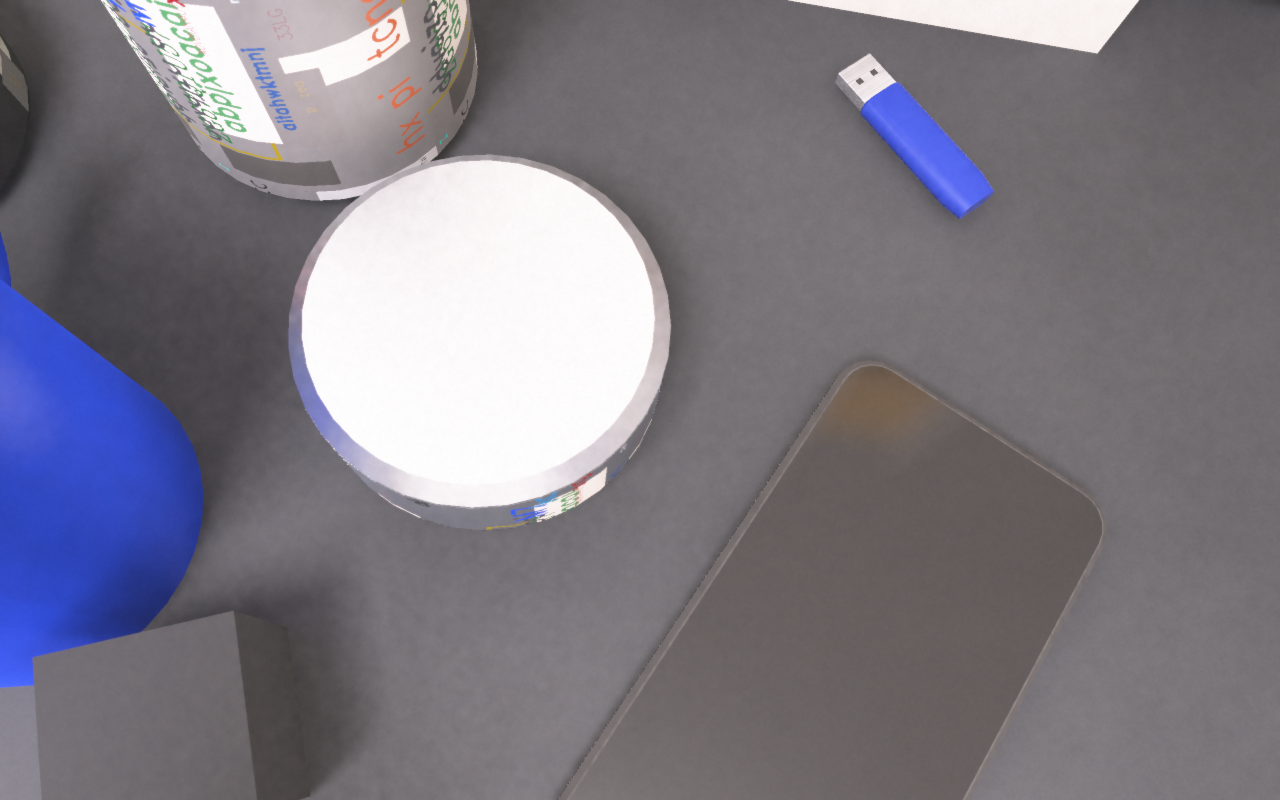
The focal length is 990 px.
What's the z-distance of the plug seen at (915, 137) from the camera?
about 271 mm

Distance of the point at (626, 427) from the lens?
about 215 mm

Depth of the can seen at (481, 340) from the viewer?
about 217 mm

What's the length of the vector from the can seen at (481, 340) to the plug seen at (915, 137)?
about 136 mm

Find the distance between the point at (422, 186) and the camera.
about 227 mm

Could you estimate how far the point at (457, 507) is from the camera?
about 210 mm

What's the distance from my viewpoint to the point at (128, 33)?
about 210 mm

